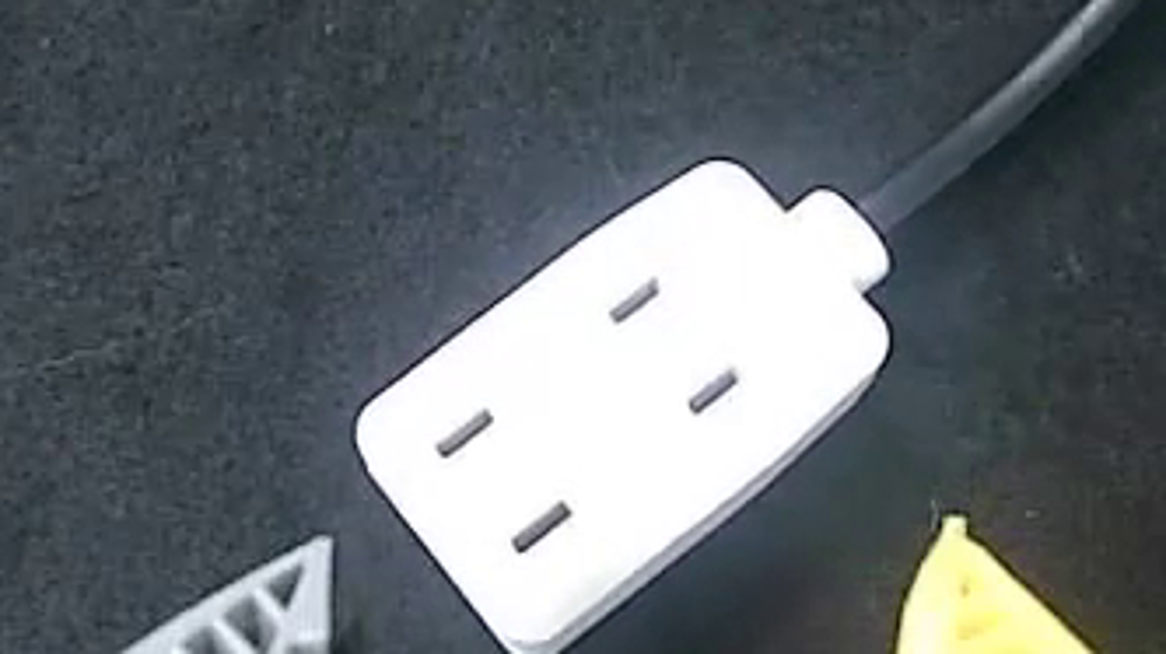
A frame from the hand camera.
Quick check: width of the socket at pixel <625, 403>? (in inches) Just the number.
1.2
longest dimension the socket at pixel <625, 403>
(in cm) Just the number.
5.5
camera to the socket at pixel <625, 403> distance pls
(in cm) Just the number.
15.6
